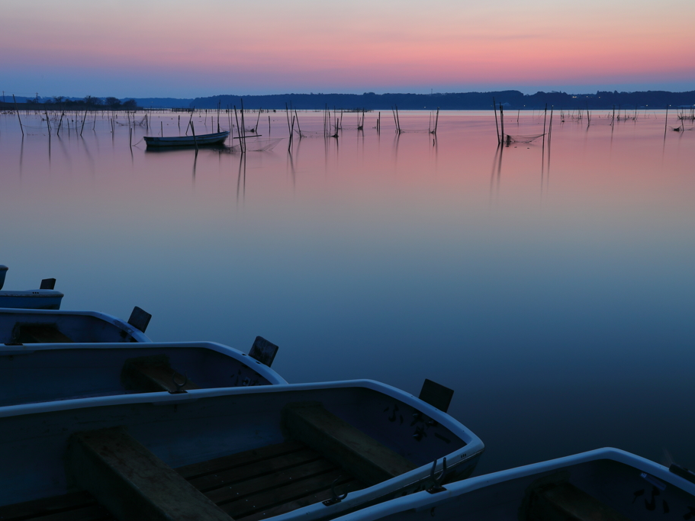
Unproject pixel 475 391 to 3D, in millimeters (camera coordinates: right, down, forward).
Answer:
(923, 945, 4487)

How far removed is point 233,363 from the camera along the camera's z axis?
13.1 feet

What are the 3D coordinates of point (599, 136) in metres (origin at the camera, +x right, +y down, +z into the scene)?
(16.35, -8.08, 40.32)

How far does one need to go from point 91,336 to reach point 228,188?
455 inches

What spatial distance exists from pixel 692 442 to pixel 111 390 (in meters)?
3.55

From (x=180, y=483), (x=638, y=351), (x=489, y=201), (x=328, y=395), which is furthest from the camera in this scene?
(x=489, y=201)

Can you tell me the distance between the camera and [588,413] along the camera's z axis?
4138mm

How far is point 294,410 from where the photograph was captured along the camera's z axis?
10.4 ft

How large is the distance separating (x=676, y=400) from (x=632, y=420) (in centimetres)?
48

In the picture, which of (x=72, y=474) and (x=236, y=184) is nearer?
(x=72, y=474)

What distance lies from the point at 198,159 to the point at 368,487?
75.8 ft

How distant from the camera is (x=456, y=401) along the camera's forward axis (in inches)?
171

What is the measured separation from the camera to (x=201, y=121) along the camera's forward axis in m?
70.5

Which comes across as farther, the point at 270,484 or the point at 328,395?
the point at 328,395

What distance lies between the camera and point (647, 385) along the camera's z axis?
4.52 meters

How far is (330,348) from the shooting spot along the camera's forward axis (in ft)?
17.3

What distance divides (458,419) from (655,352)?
2.06m

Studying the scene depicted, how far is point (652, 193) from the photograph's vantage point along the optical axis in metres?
14.8

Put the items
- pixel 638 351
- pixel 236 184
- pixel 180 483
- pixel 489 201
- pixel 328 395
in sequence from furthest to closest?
1. pixel 236 184
2. pixel 489 201
3. pixel 638 351
4. pixel 328 395
5. pixel 180 483

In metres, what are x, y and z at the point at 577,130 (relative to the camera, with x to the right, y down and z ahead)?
(17.94, -10.10, 48.39)

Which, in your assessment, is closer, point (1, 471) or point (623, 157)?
point (1, 471)

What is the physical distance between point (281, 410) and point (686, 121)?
216 feet

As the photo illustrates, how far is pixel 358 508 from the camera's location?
2.36 meters
